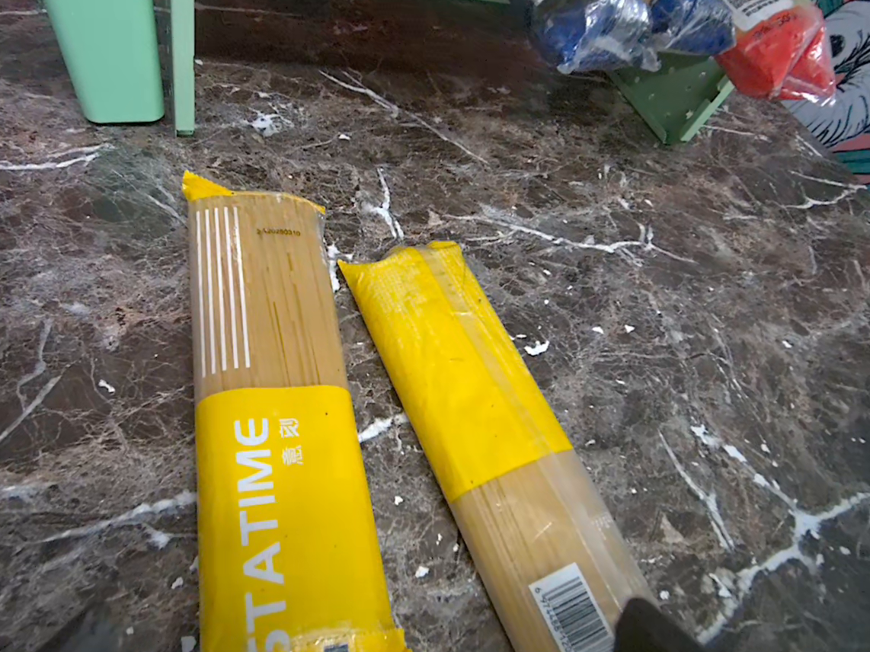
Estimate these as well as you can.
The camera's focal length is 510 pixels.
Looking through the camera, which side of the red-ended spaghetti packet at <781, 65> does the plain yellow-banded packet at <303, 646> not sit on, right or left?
Right
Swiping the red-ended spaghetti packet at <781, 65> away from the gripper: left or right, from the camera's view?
Right
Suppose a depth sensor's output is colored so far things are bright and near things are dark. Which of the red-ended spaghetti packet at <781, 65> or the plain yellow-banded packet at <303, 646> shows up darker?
The plain yellow-banded packet
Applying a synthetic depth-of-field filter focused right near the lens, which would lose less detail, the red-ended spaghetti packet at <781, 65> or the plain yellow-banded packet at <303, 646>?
The plain yellow-banded packet
